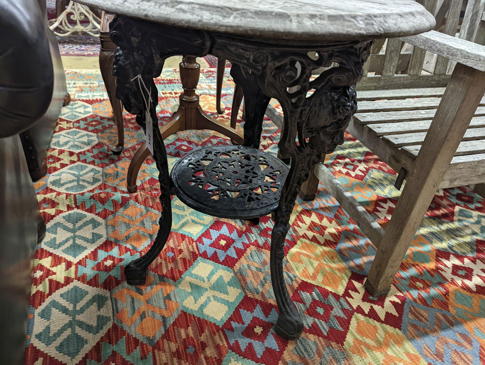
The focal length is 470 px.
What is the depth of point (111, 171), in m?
1.60
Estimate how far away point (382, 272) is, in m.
1.19
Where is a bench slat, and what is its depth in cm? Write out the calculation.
Pixel: (399, 94)
Edges: (357, 96), (444, 91)
Apparent size = √((444 − 357)² + (96 − 91)²) = 87 px
Physical size ≈ 26.2 cm
Distance = focal length × physical size / apparent size = 470 × 26.2 / 87 = 141.5 cm
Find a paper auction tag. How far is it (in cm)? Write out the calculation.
Pixel: (149, 132)
Edges: (147, 111), (152, 154)
Apparent size = √((152 − 147)² + (154 − 111)²) = 43 px
Physical size ≈ 9.5 cm
Distance = focal length × physical size / apparent size = 470 × 9.5 / 43 = 103.8 cm
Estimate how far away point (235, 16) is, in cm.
75.3
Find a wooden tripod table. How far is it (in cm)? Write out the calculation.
Pixel: (183, 119)
Edges: (128, 191), (200, 65)
Apparent size = √((200 − 128)² + (191 − 65)²) = 145 px
Physical size ≈ 50.0 cm
Distance = focal length × physical size / apparent size = 470 × 50.0 / 145 = 162.1 cm
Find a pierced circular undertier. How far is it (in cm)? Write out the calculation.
Pixel: (229, 181)
Edges: (170, 178), (282, 184)
Apparent size = √((282 − 170)² + (184 − 178)²) = 112 px
Physical size ≈ 28.6 cm
Distance = focal length × physical size / apparent size = 470 × 28.6 / 112 = 120.0 cm
